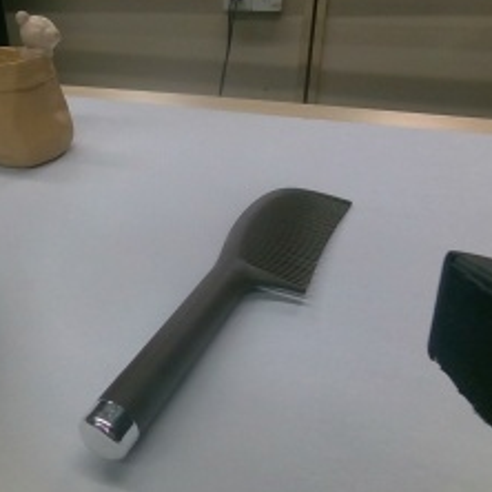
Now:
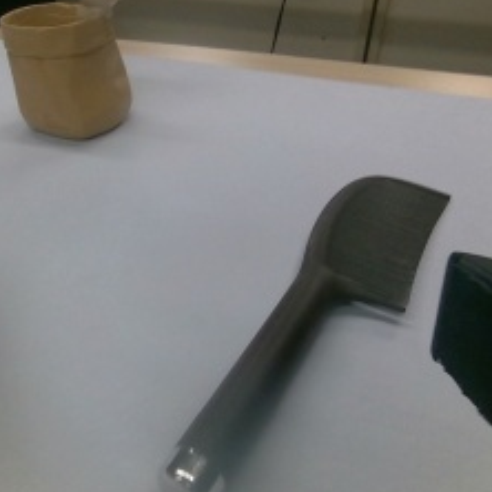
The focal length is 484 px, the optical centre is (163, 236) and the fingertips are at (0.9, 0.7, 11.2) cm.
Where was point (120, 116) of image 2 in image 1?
[63, 146]
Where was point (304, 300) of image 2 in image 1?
[217, 284]
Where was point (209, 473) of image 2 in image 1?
[125, 418]
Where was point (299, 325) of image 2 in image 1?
[212, 304]
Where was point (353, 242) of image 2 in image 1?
[264, 239]
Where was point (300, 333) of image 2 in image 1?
[213, 312]
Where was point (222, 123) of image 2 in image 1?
[158, 150]
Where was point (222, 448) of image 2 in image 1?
[137, 401]
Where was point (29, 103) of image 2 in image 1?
out of view
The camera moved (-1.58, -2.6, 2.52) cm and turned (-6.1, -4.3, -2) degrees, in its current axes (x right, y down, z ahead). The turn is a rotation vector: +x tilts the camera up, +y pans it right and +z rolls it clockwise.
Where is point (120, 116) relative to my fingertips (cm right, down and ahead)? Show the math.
In image 1: (63, 146)
Lens distortion: small
With the camera's turn undone = (63, 146) rotated by (6.1, 4.3, 2) degrees = (102, 90)
Disparity in y = 90 − 116 = -26 px
Pixels from centre = 90 − 236 = -146 px
Depth = (focal length × move down − pixels from centre × move ahead) / disparity = (484 × (-2.6) − (-146) × 2.52) / (-26) = (-1258.4 − (-367.92)) / (-26) = -890.48 / (-26) = 34.2 cm
Right of the camera = (x − centre x) × depth / focal length = (120 − 163) × 34.2 / 484 = -3.0 cm
Down from the camera = (y − centre y) × depth / focal length = (116 − 236) × 34.2 / 484 = -8.5 cm
Offset = (right, down, depth) − fingertips = (-3.0, -8.5, 34.2) − (0.9, 0.7, 11.2) = (-3.9, -9.2, 23.0) cm
If I closed now, would that point be between the fingertips? no
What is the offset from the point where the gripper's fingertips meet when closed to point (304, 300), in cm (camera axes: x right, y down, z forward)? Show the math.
In image 1: (217, 284)
Lens distortion: small
With the camera's turn undone = (217, 284) rotated by (6.1, 4.3, 2) degrees = (253, 235)
Disparity in y = 235 − 300 = -65 px
Pixels from centre = 235 − 236 = -1 px
Depth = (focal length × move down − pixels from centre × move ahead) / disparity = (484 × (-2.6) − (-1) × 2.52) / (-65) = (-1258.4 − (-2.52)) / (-65) = -1255.88 / (-65) = 19.3 cm
Right of the camera = (x − centre x) × depth / focal length = (304 − 163) × 19.3 / 484 = 5.6 cm
Down from the camera = (y − centre y) × depth / focal length = (300 − 236) × 19.3 / 484 = 2.6 cm
Offset = (right, down, depth) − fingertips = (5.6, 2.6, 19.3) − (0.9, 0.7, 11.2) = (4.7, 1.9, 8.1) cm
If I closed now, would that point be between the fingertips? no
